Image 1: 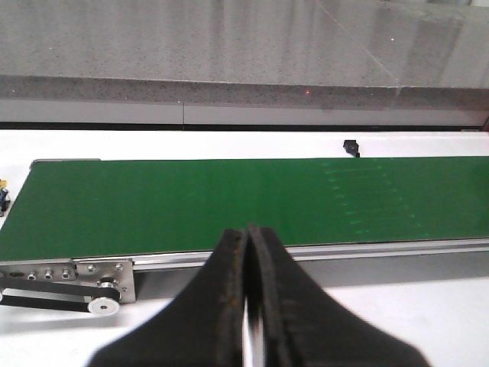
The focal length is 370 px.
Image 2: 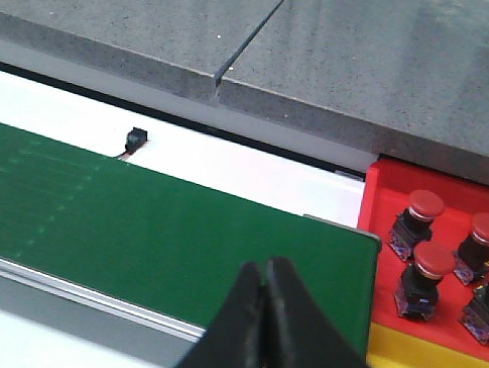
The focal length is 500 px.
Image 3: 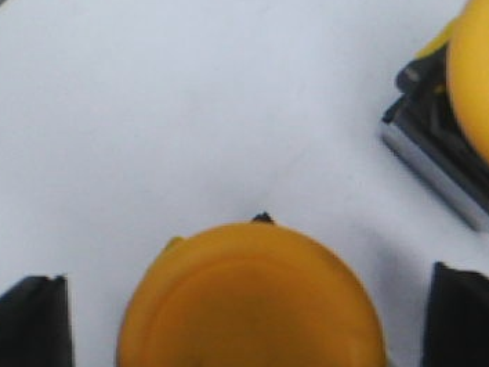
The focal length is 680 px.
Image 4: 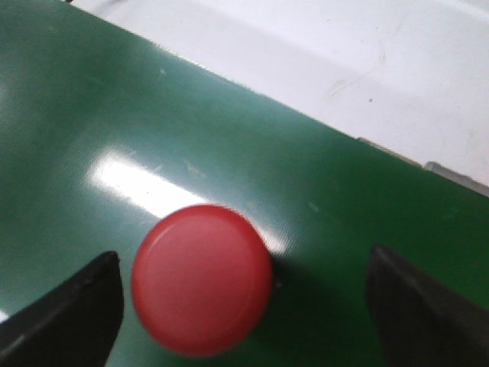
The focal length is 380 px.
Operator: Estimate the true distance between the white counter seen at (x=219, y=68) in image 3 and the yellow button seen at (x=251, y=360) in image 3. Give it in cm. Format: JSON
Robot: {"answer_cm": 9.6}
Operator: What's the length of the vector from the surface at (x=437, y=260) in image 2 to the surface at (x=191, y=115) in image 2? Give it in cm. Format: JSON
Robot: {"answer_cm": 37.3}
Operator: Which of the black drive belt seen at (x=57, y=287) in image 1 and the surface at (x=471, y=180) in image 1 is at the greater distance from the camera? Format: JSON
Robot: {"answer": "surface at (x=471, y=180) in image 1"}
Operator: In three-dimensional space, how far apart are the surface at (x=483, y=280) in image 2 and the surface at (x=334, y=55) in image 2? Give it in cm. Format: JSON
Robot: {"answer_cm": 35.9}
